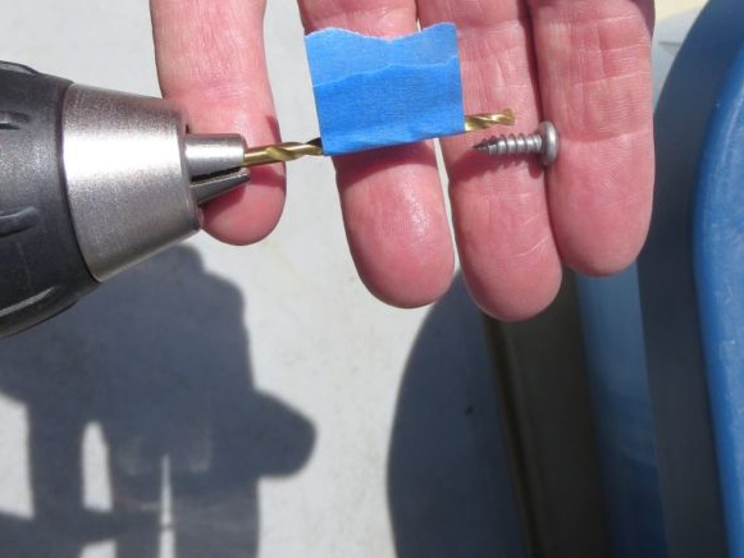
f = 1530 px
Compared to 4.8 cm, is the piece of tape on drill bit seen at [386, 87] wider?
no
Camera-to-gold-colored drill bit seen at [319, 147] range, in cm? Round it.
approximately 26 cm
